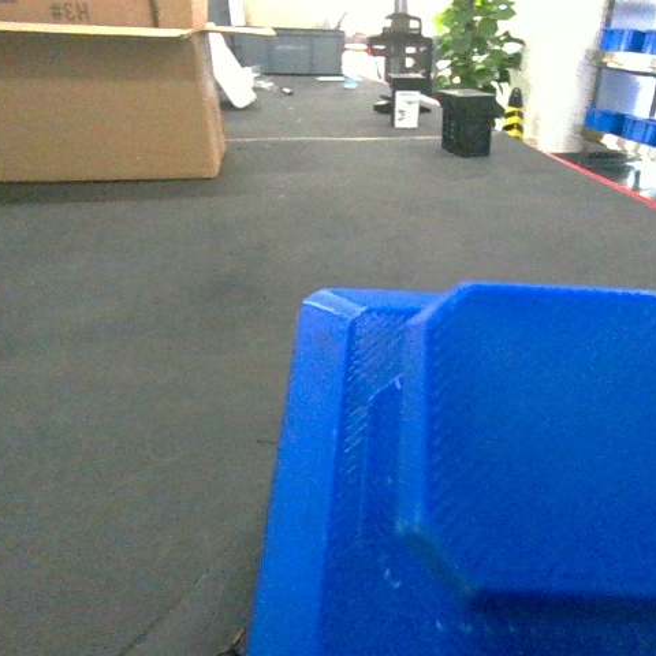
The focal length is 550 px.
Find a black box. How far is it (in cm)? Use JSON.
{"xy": [468, 108], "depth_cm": 124.7}
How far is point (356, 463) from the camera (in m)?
0.073
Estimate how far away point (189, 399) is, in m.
0.462
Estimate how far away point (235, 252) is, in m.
0.752
